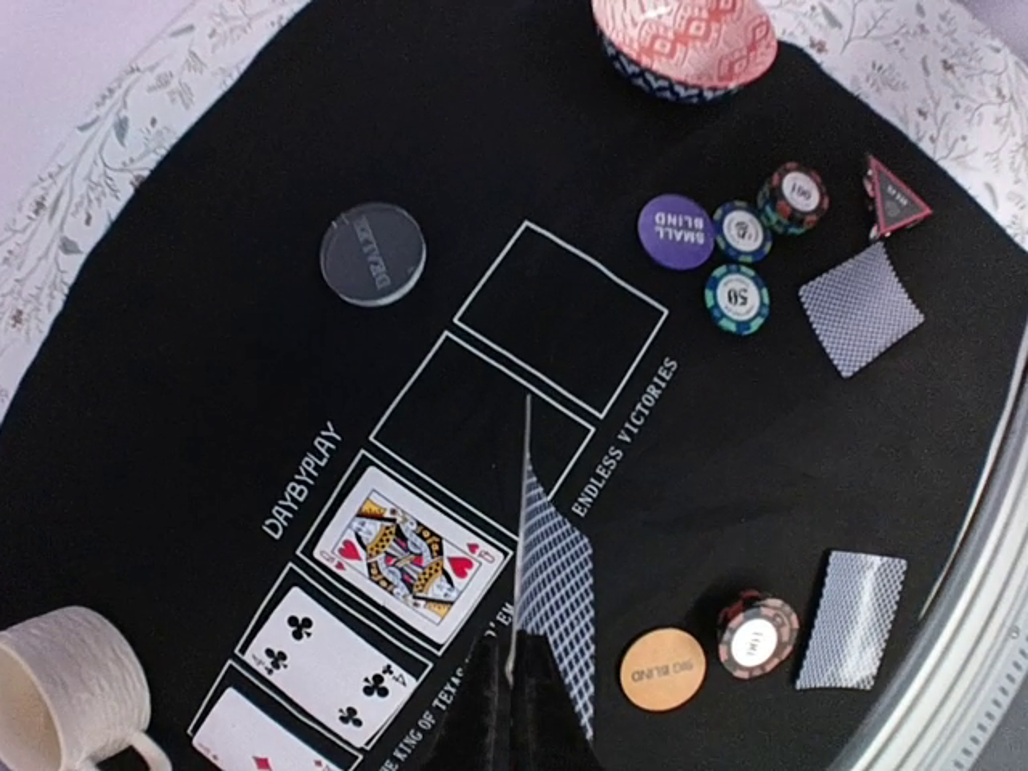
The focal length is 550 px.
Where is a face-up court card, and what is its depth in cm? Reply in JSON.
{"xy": [391, 545], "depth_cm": 26.9}
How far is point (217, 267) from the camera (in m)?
0.296
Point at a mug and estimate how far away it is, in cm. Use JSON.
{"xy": [73, 681], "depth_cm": 20.0}
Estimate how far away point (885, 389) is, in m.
0.286
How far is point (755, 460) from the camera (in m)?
0.281
